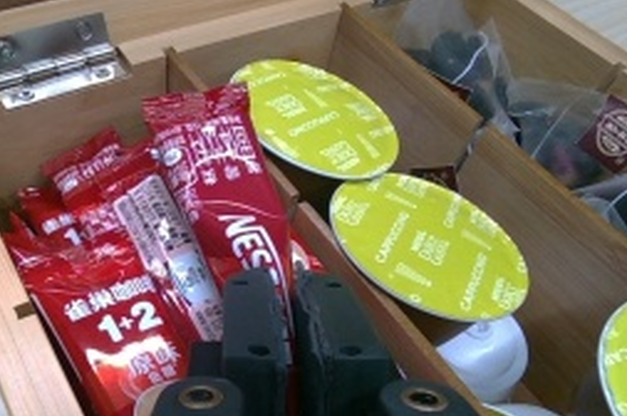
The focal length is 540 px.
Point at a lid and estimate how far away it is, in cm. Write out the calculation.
Location: (422, 241)
Edges: (332, 198), (525, 295)
Size in the image = √((525 − 332)² + (295 − 198)²) = 216 px
Physical size ≈ 5.2 cm
Depth = focal length × physical size ÷ size in the image = 540 × 5.2 ÷ 216 = 13.0 cm
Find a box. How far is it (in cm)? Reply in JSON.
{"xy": [189, 35], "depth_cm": 17.2}
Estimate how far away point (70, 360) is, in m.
0.111
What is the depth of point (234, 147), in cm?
11.5
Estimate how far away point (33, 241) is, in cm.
15.6
